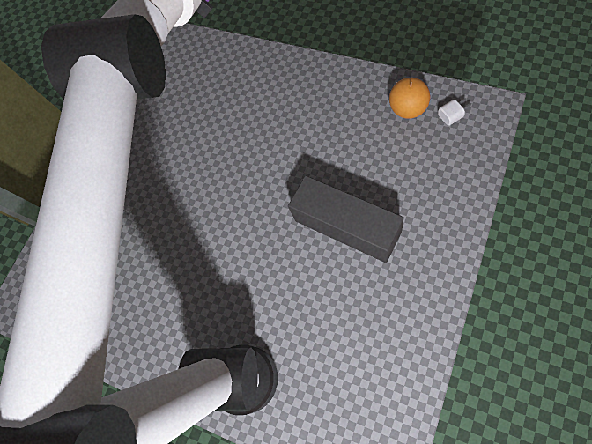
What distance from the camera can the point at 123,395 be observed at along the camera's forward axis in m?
0.32

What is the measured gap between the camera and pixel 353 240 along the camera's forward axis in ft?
2.06

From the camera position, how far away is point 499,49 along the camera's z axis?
157.1 cm

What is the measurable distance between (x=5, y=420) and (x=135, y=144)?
637mm

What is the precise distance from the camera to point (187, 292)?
69.2cm

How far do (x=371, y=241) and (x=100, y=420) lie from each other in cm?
42.1

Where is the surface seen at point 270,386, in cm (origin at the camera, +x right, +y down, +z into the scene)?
(-3.4, 22.0, 59.1)

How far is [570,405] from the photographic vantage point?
1164 millimetres

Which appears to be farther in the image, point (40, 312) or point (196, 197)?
point (196, 197)

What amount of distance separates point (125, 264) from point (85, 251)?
468mm

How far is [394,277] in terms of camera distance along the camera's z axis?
64.4 centimetres

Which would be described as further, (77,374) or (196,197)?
(196,197)

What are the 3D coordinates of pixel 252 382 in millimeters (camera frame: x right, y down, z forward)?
(-51, 190, 523)

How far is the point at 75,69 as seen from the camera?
36.3 cm

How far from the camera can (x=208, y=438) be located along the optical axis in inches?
51.21

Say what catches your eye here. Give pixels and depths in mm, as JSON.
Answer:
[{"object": "block", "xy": [346, 218], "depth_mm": 614}, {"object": "plug", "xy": [452, 111], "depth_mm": 693}]

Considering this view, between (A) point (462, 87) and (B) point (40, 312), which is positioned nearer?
(B) point (40, 312)

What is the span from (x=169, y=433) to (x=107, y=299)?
0.12 m
